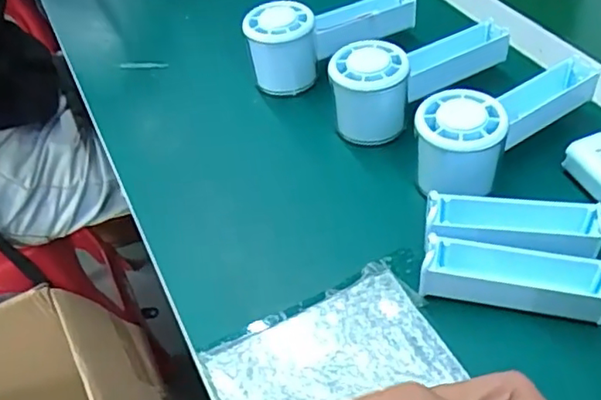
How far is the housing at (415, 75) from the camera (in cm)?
46.5
